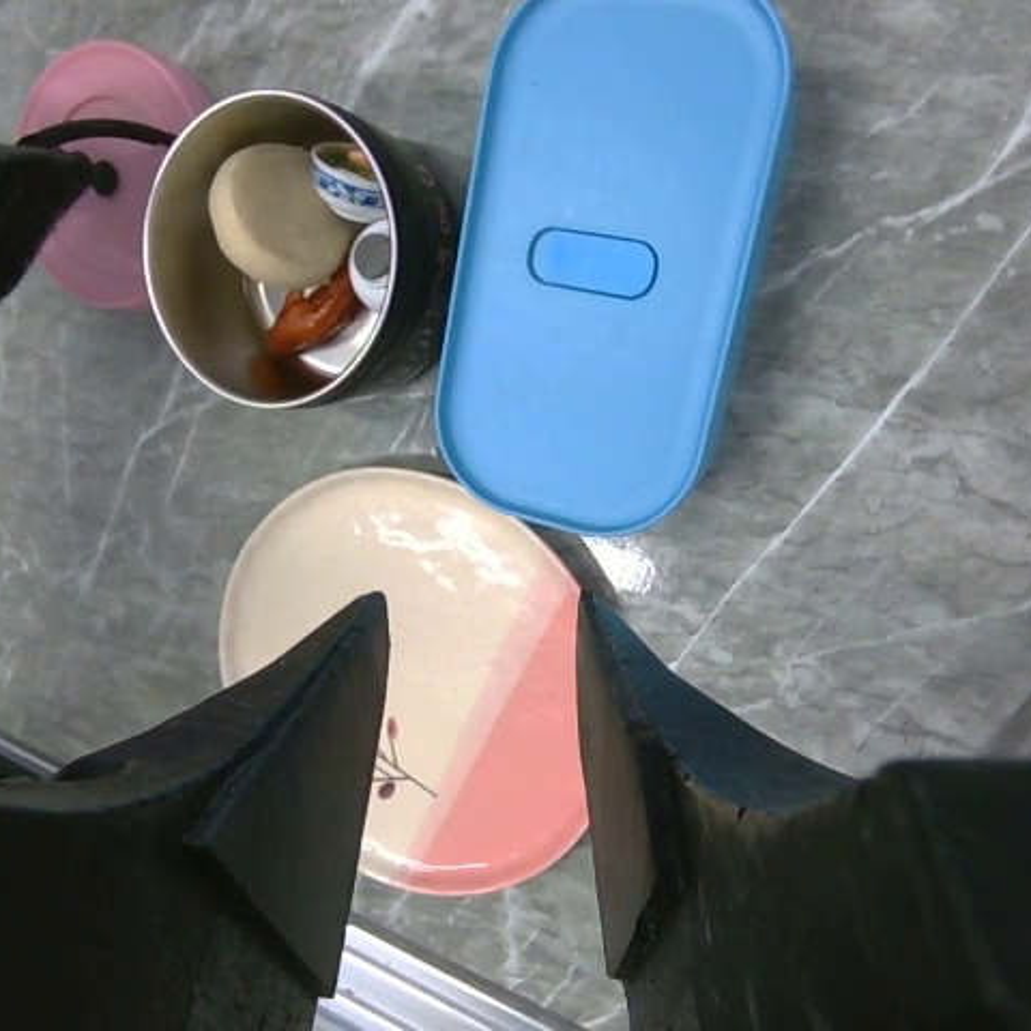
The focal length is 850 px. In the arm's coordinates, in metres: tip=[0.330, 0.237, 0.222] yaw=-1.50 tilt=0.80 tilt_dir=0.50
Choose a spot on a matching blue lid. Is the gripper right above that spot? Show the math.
Matching blue lid: at (632, 144)
Where the gripper would land: (677, 494)
Error right in the image ≈ -0.019 m
Error up in the image ≈ 0.117 m
Image right, in the arm's axes = (cos(yaw), sin(yaw)) = (cos(-1.50), sin(-1.50)) = (0.071, -0.997)
Image up, in the arm's axes = (-sin(yaw), cos(yaw)) = (0.997, 0.071)
Move = error right · image right + error up · image up = -0.019 · (0.071, -0.997) + 0.117 · (0.997, 0.071) = (0.115, 0.027) m
Target = tip + move = (0.330, 0.237) + (0.115, 0.027) = (0.445, 0.264) m
Distance to move = √(0.115² + 0.027²) = 0.118 m
Lined up (within 0.02 m)? 0.118 ≥ 0.02, so no
